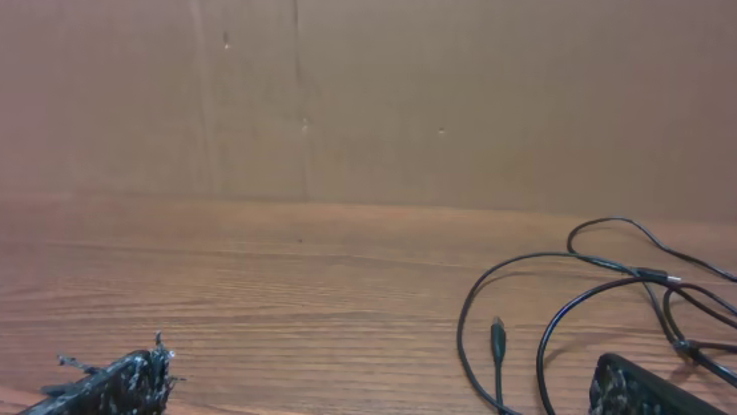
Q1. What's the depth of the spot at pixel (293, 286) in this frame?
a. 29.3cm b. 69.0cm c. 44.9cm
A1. c

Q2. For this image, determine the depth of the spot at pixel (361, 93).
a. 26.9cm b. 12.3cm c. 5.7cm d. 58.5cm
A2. d

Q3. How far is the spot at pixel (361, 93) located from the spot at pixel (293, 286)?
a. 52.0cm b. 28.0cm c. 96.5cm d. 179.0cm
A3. b

